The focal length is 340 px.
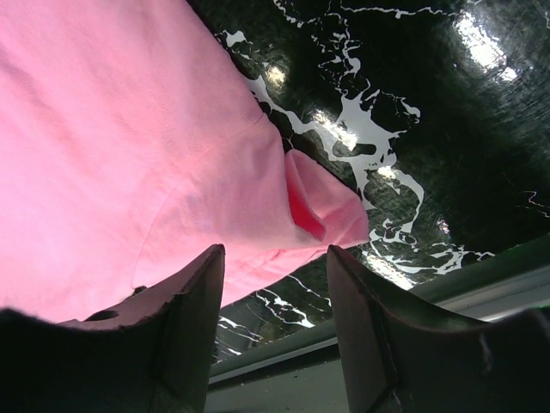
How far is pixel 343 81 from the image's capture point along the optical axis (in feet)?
0.405

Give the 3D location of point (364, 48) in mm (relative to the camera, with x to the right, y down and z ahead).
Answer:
(29, -55, 114)

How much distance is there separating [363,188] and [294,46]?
0.220 ft

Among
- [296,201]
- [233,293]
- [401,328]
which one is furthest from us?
[233,293]

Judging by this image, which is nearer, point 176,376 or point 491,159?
point 176,376

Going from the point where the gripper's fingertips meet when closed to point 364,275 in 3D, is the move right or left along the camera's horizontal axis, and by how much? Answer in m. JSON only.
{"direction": "right", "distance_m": 0.029}

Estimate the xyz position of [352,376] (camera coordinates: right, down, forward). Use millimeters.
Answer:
(23, 51, 102)

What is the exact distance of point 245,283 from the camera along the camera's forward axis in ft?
0.727

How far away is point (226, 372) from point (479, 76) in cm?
36.7

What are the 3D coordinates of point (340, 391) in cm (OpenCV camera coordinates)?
(5.8, 16.7, 30.8)

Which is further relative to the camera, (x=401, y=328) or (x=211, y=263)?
(x=211, y=263)

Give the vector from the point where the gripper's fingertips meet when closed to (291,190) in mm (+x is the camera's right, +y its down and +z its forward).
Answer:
(7, -28, -5)

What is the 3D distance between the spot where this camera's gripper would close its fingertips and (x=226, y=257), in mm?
36

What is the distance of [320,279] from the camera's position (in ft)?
0.677

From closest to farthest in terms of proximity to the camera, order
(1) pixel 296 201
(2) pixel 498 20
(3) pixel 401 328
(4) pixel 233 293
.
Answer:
(3) pixel 401 328
(2) pixel 498 20
(1) pixel 296 201
(4) pixel 233 293

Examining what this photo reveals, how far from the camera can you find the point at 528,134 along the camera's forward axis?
119mm

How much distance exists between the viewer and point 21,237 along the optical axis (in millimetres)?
265

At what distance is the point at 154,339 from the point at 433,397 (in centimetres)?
5.2

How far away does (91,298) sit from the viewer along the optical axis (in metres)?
0.286

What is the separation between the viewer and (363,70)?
11.9cm

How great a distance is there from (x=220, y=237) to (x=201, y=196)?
0.024m

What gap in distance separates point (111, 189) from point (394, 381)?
181mm

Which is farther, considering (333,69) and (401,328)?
(333,69)

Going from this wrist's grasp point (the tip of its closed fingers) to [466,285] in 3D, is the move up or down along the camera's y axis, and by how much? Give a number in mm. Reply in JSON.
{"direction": "down", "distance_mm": 21}

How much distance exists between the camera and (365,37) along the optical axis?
0.112 metres

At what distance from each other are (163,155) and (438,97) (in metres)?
0.123

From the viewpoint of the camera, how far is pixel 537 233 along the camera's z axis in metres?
0.145
